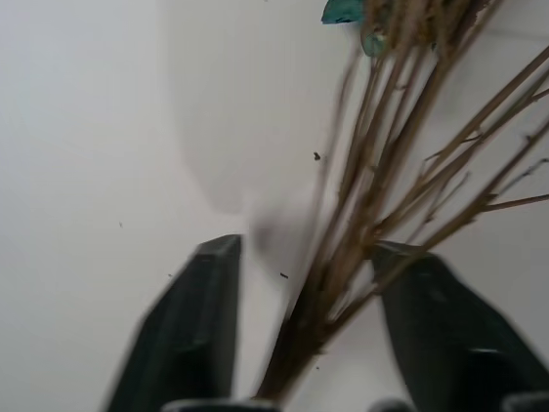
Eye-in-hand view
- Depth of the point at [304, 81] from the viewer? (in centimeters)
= 12.2
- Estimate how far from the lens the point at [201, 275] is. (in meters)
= 0.077
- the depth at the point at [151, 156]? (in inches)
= 5.0
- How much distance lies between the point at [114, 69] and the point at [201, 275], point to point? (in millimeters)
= 82
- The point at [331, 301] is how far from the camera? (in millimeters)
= 95
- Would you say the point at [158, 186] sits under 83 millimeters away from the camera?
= No
